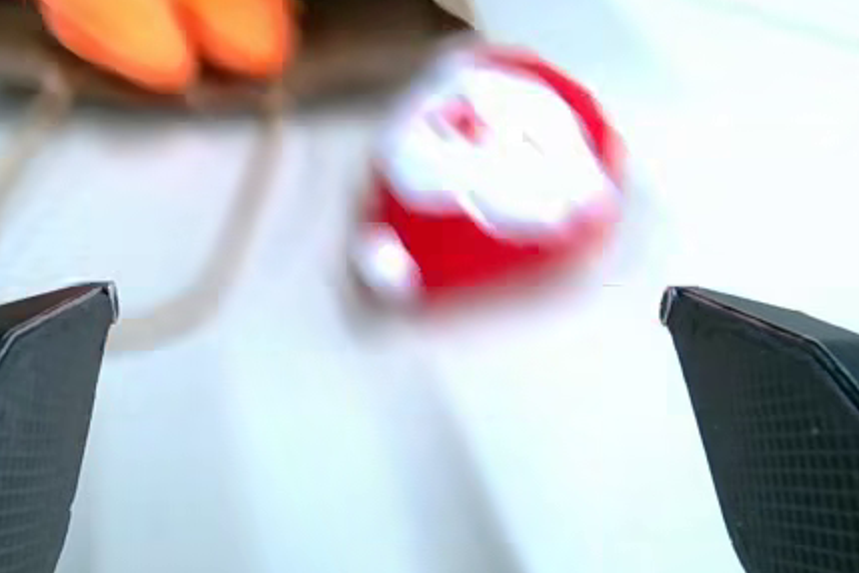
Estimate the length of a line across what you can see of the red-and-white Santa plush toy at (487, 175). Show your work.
Physical size ≈ 6.1 cm
Opposite edges: (371, 175), (621, 175)
Apparent size = 621 − 371 = 250 px
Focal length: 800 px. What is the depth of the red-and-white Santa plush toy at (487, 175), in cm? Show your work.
Depth = focal length × physical size / apparent size = 800 × 6.1 / 250 = 19.5 cm
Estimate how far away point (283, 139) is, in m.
0.251
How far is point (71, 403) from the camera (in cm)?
8.8
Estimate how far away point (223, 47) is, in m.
0.232
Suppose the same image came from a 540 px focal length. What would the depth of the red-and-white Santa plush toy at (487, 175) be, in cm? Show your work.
Depth = focal length × physical size / apparent size = 540 × 6.1 / 250 = 13.2 cm
